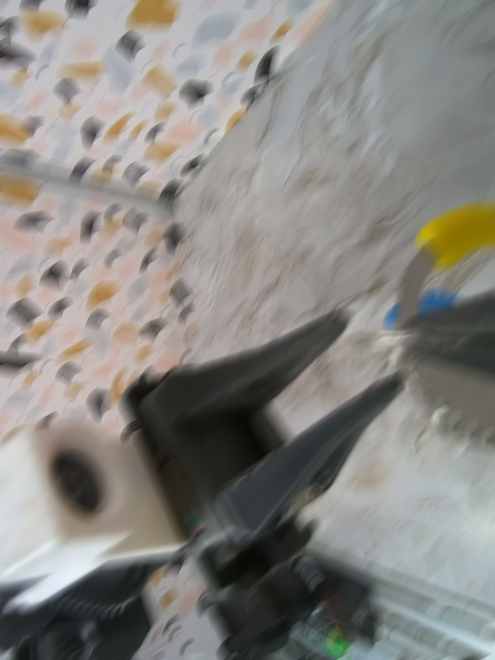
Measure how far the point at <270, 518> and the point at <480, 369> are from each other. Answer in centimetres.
9.1
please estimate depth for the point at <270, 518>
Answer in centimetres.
12.4
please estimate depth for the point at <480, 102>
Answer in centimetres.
32.7
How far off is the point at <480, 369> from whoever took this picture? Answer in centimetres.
6.9
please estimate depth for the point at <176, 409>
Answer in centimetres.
14.9
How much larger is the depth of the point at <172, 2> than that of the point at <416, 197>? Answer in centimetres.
8.2
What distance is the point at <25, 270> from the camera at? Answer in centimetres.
65.5
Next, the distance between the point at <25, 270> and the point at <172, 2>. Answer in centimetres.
49.9
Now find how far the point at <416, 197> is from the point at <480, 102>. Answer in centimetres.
9.1
